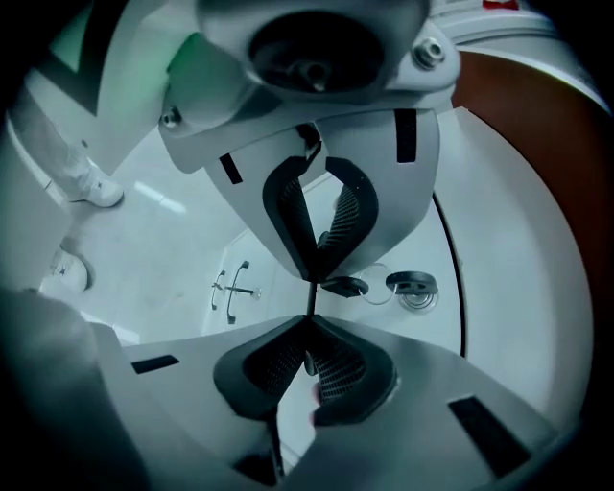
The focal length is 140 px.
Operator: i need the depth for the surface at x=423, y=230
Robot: approximately 21.1 centimeters
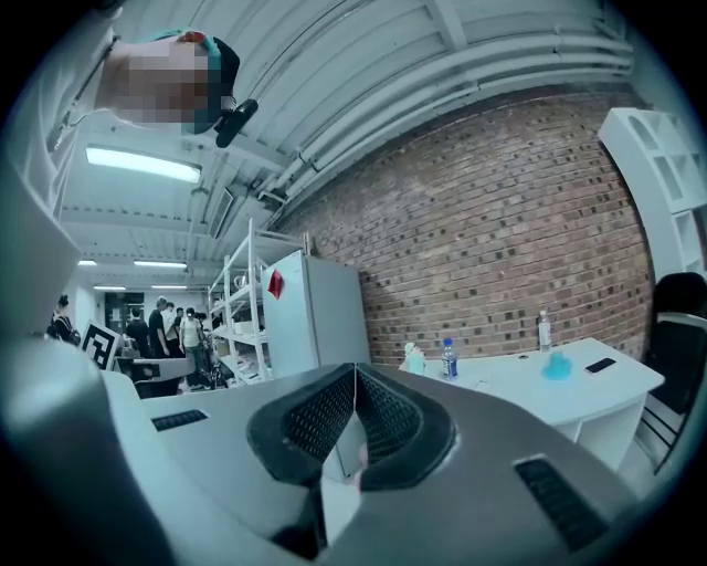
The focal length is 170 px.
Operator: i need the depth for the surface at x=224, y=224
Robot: approximately 205.7 centimeters
